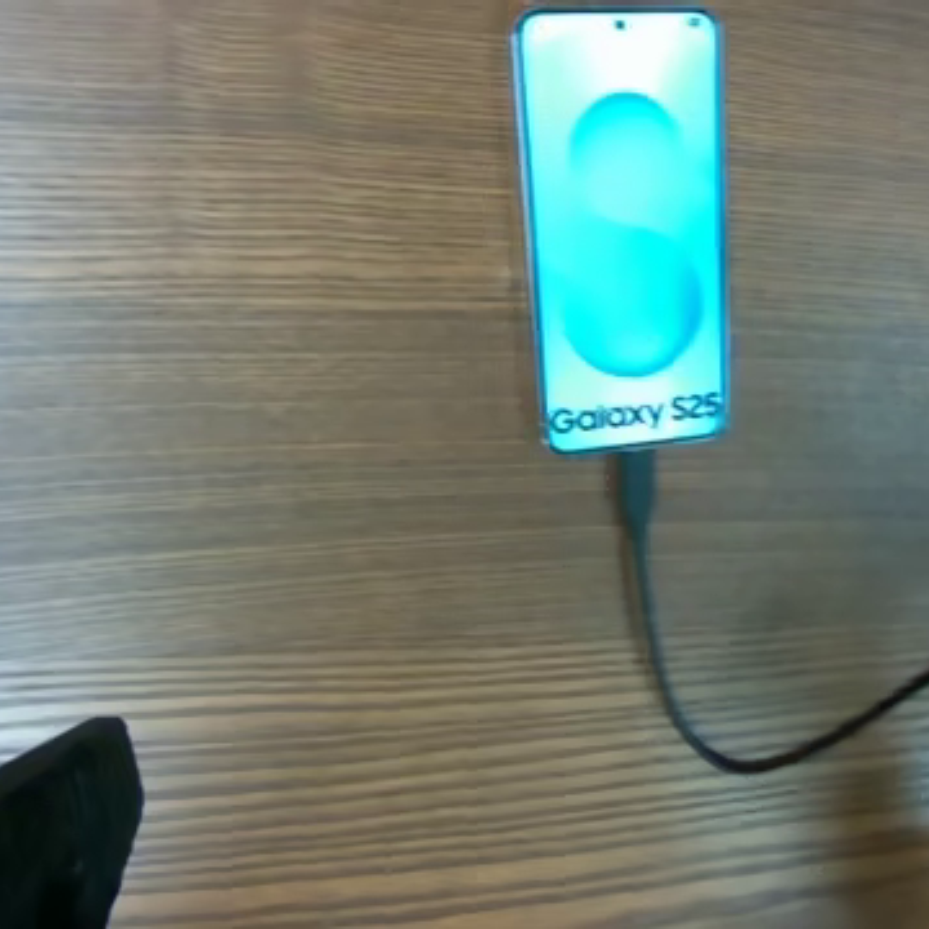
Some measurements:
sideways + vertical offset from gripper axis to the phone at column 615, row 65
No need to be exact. 0.02 m to the right / 0.07 m up.
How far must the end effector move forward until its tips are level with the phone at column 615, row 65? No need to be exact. 0.23 m.
